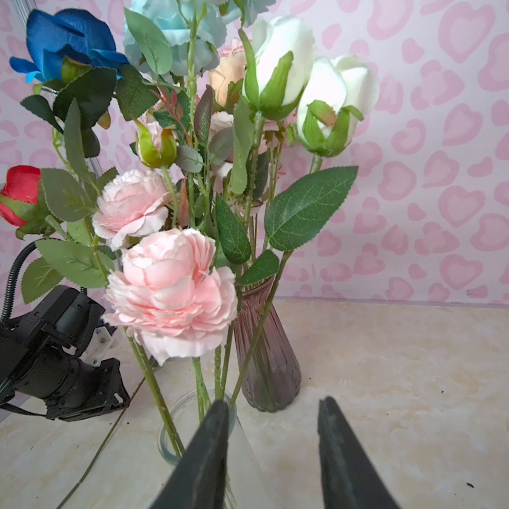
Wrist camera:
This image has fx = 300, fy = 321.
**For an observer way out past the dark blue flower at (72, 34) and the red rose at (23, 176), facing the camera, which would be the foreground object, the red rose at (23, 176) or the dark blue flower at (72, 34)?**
The red rose

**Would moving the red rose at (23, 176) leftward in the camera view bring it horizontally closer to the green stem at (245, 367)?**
No

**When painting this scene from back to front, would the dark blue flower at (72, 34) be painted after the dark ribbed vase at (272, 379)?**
Yes

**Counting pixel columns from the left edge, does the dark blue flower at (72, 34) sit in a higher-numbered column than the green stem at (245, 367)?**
No

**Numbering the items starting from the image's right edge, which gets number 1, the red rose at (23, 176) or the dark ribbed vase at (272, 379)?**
The dark ribbed vase

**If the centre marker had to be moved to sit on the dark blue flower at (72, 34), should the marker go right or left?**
Left

